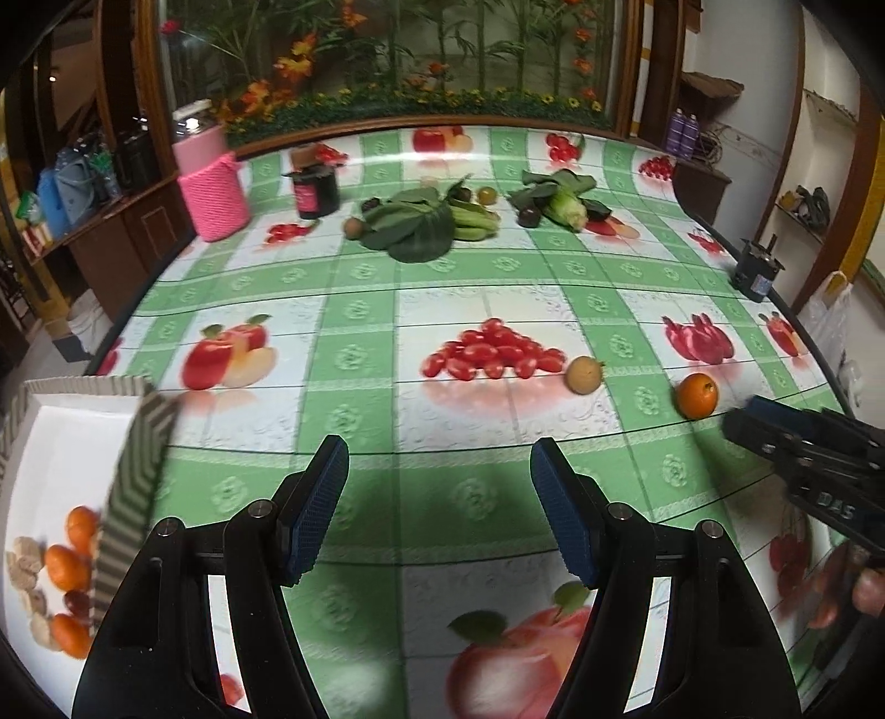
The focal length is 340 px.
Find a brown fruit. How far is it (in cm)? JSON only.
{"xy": [584, 375], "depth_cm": 19.0}
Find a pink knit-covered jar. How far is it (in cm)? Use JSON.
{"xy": [213, 188], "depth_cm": 30.6}
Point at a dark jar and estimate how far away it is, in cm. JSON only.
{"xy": [316, 191], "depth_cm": 34.6}
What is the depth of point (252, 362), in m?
0.220
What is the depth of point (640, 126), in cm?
109.7
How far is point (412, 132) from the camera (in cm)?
43.1
